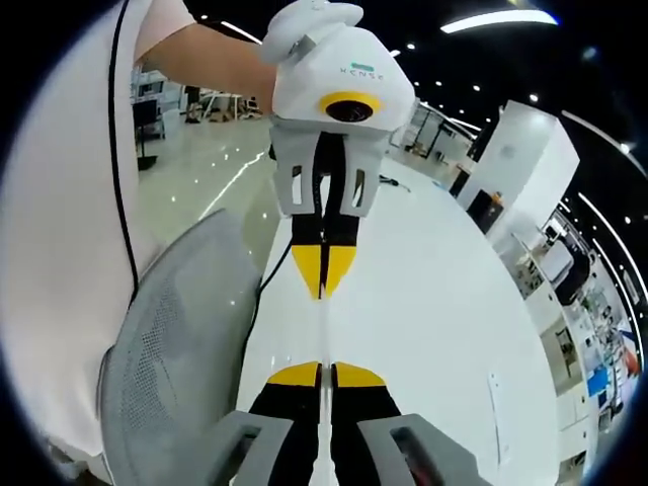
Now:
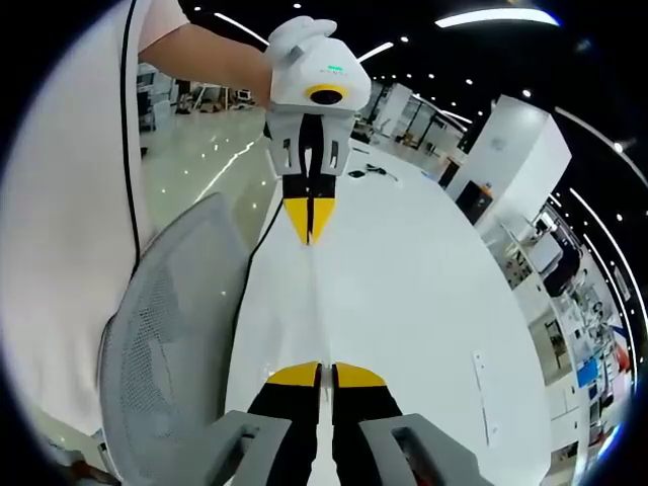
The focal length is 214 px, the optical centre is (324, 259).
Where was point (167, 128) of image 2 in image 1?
[177, 136]
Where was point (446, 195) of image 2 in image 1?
[457, 205]
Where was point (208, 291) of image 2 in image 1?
[215, 313]
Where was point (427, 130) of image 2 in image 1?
[436, 138]
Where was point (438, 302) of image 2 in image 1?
[454, 320]
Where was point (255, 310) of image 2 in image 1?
[265, 333]
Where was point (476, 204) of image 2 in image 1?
[487, 213]
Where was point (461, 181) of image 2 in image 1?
[471, 190]
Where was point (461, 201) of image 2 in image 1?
[472, 211]
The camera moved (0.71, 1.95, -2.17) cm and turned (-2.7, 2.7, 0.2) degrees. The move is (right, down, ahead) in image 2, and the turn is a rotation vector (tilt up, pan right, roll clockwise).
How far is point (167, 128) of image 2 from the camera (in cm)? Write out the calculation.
Match in image 1: (177, 136)
Lens distortion: too large to triangulate
Depth by eye ≈ 280.4 cm
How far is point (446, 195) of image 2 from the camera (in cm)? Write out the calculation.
Match in image 1: (457, 205)
Lens distortion: too large to triangulate
Depth by eye ≈ 137.3 cm
